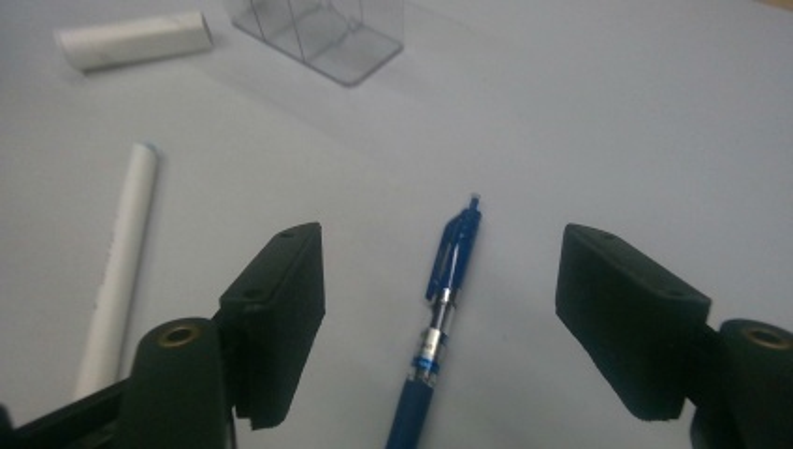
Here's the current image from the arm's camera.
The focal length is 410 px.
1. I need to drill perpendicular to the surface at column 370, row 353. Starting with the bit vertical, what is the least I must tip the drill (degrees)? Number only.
0
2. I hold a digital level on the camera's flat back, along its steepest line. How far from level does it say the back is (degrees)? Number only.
33
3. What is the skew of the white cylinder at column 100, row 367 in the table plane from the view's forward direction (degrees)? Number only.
8
